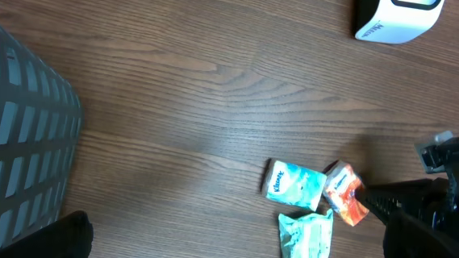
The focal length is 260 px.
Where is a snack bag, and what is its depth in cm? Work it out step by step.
Pixel: (343, 181)
Endpoints: (329, 170), (364, 216)
Span in the image = sqrt((364 - 329)^2 + (216 - 170)^2) = 58 px
True span: about 8.0 cm
Depth = focal length * true span / span in the image = 260 * 8.0 / 58 = 35.9 cm
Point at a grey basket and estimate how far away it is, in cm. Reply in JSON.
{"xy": [22, 110], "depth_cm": 16.3}
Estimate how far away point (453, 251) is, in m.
0.07
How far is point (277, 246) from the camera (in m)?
0.37
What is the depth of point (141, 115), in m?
0.34
